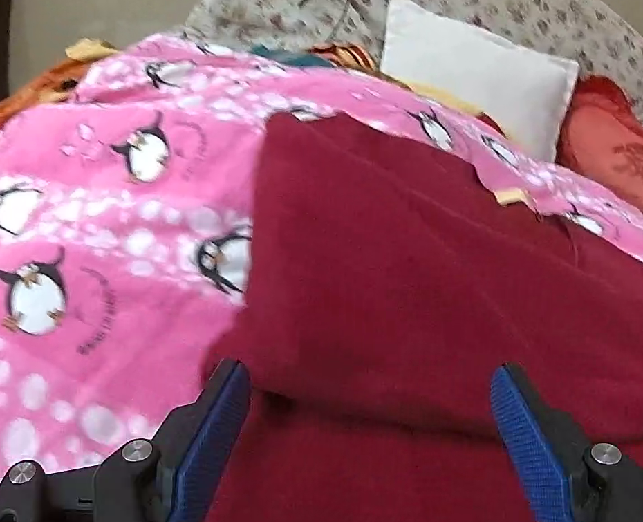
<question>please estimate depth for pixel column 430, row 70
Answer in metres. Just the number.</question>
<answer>0.694</answer>
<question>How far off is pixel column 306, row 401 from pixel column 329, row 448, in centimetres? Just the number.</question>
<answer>2.2</answer>
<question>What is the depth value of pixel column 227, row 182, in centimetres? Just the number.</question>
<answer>25.0</answer>
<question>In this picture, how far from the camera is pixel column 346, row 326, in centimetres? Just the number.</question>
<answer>18.5</answer>
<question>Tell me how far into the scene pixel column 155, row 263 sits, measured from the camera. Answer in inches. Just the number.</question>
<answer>8.9</answer>
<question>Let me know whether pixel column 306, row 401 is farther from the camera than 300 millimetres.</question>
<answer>no</answer>
